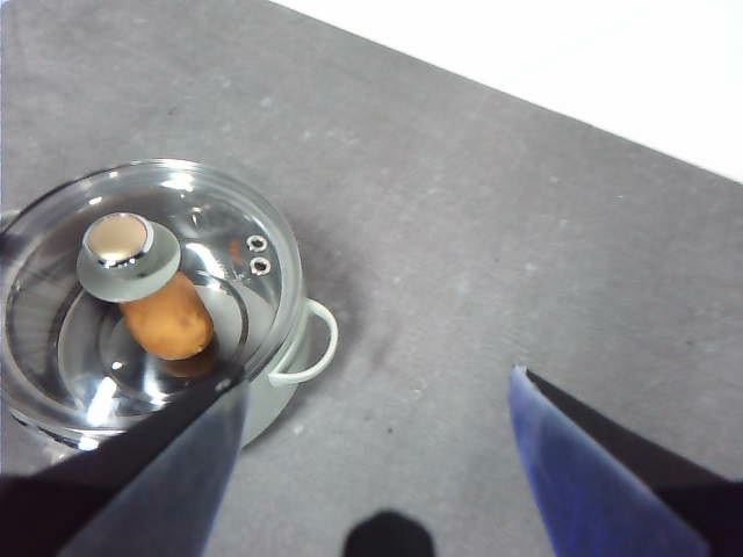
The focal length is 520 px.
If the gripper were to line up with the pot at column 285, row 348, would it shift left or right?

left

Which way must you shift to be aligned with the orange-brown potato: left or right?

left

does the gripper need to shift left to line up with the knob

yes

